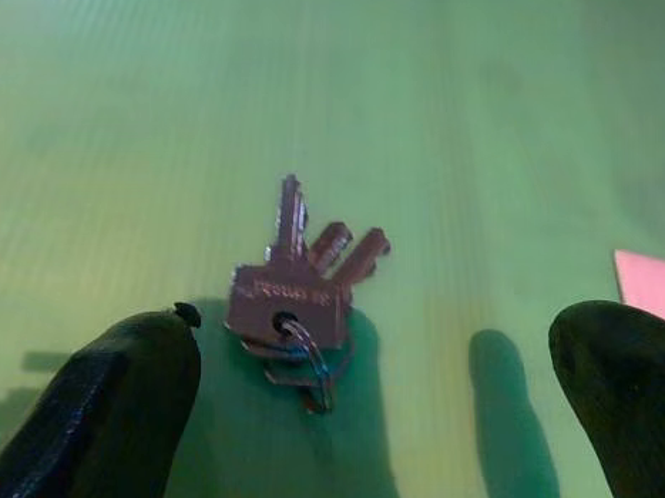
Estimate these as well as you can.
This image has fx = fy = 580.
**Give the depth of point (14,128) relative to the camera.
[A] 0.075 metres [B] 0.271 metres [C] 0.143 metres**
[C]

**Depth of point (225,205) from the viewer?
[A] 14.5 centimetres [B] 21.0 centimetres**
[A]

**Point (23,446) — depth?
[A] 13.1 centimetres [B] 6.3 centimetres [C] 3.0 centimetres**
[B]

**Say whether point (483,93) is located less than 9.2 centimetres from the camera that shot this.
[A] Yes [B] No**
[B]

